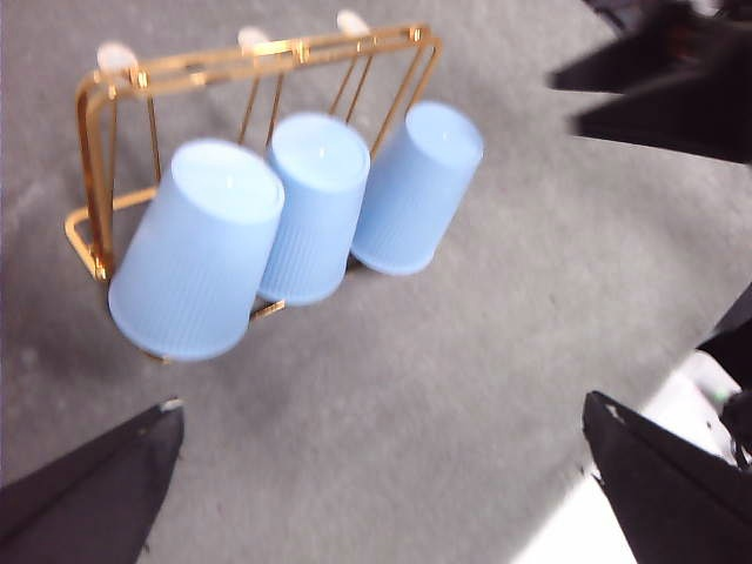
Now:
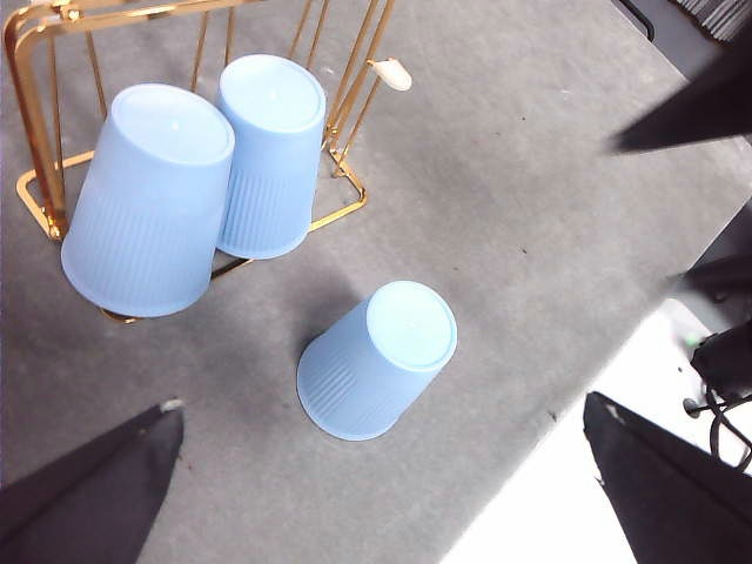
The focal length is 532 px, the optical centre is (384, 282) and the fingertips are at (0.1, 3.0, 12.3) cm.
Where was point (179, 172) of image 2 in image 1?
[230, 226]
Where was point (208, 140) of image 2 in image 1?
[259, 196]
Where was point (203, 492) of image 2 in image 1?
[231, 534]
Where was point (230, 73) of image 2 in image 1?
[283, 134]
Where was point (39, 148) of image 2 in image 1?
[96, 197]
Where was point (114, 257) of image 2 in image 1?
[161, 302]
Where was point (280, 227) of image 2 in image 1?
[319, 275]
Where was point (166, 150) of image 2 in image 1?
[219, 206]
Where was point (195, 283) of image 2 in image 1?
[234, 330]
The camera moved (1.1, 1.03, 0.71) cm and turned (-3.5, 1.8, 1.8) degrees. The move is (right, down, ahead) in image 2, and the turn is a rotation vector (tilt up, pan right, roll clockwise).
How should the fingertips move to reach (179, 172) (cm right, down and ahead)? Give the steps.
In image 1: (230, 226)
Lens distortion: small
Without the rotation = (230, 226) rotated by (3.5, -1.8, -1.8) degrees = (208, 197)
Parallax in x = 208 - 179 = 29 px
Pixels from centre = 208 - 384 = -176 px
Depth = (focal length × move right - pixels from centre × move ahead) / parallax = (532 × 1.1 - (-176) × 0.71) / 29 = (585.2 - (-124.96)) / 29 = 710.16 / 29 = 24.5 cm
Right of the camera = (x - centre x) × depth / focal length = (179 - 384) × 24.5 / 532 = -9.4 cm
Down from the camera = (y - centre y) × depth / focal length = (172 - 282) × 24.5 / 532 = -5.1 cm
From the fingertips = (right, down, depth) - fingertips = (-9.4, -5.1, 24.5) - (0.1, 3.0, 12.3) = (-9.5, -8.1, 12.2) cm
Between the fingers? no
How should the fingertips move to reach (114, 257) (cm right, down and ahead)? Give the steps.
In image 1: (161, 302)
Lens distortion: small
Without the rotation = (161, 302) rotated by (3.5, -1.8, -1.8) degrees = (142, 277)
Parallax in x = 142 - 114 = 28 px
Pixels from centre = 142 - 384 = -242 px
Depth = (focal length × move right - pixels from centre × move ahead) / parallax = (532 × 1.1 - (-242) × 0.71) / 28 = (585.2 - (-171.82)) / 28 = 757.02 / 28 = 27.0 cm
Right of the camera = (x - centre x) × depth / focal length = (114 - 384) × 27.0 / 532 = -13.7 cm
Down from the camera = (y - centre y) × depth / focal length = (257 - 282) × 27.0 / 532 = -1.3 cm
From the fingertips = (right, down, depth) - fingertips = (-13.7, -1.3, 27.0) - (0.1, 3.0, 12.3) = (-13.8, -4.3, 14.7) cm
Between the fingers? no
